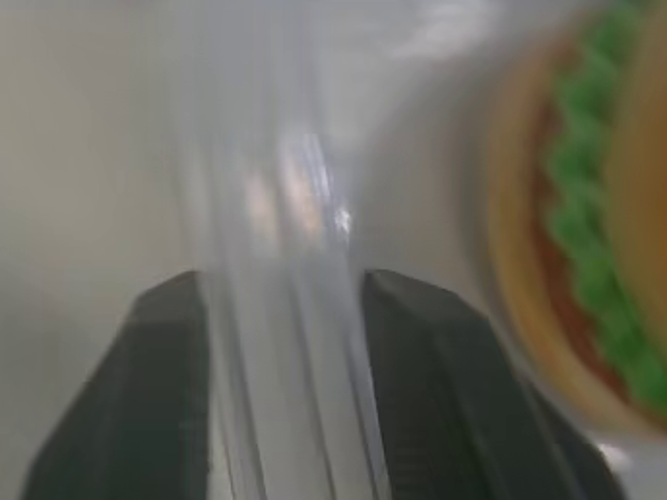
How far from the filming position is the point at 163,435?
65 millimetres

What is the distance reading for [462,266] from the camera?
0.505 ft

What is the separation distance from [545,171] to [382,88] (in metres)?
0.04

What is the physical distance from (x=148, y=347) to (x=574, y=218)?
0.09 metres

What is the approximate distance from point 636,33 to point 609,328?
0.05 metres

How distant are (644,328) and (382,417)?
0.191ft

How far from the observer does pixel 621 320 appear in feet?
0.43

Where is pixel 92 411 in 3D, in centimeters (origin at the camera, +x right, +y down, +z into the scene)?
(-2.2, 1.5, 6.7)

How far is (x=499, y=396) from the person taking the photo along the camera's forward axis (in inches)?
2.76

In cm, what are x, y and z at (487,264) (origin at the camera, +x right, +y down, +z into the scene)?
(3.0, 0.3, 15.5)

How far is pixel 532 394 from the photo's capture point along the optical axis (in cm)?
7.1

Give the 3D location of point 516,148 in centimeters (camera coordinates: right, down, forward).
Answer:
(3.3, -1.9, 14.3)

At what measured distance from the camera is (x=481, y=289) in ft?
0.51

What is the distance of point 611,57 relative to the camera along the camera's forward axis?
0.411ft

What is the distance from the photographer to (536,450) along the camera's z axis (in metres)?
0.07

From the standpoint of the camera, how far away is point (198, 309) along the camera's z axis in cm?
8.0
